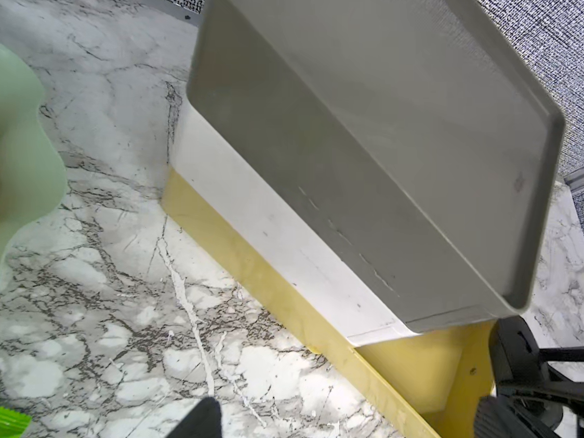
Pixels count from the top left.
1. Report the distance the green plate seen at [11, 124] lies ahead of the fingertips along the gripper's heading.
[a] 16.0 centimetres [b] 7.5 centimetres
a
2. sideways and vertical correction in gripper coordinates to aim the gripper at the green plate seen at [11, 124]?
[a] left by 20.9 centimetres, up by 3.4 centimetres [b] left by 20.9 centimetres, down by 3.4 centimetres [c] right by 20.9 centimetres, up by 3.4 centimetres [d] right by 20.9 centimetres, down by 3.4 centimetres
a
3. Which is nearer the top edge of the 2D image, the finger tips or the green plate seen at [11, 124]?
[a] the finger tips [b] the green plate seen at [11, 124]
b
